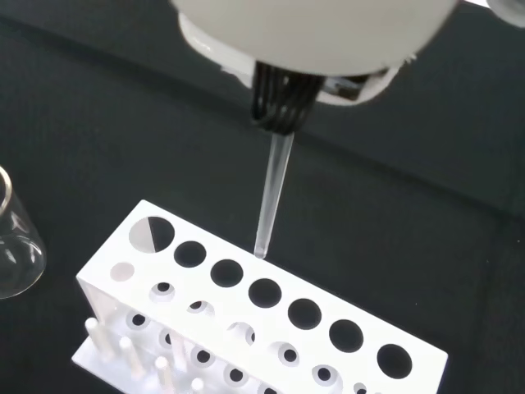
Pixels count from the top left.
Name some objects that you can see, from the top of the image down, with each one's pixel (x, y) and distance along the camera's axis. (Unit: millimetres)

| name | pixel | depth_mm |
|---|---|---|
| clear glass beaker | [22, 251] | 382 |
| white test tube rack | [178, 308] | 319 |

